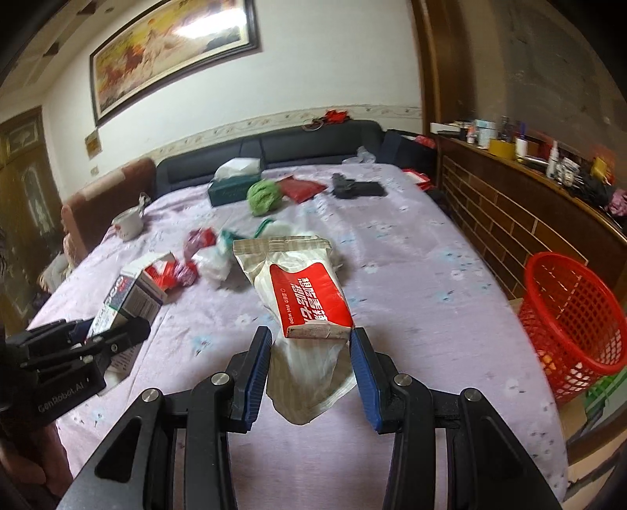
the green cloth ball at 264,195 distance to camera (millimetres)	460
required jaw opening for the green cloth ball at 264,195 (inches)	3
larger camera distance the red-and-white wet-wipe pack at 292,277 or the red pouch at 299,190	red pouch
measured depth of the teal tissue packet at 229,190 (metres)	0.55
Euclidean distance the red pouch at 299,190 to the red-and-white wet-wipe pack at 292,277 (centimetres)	43
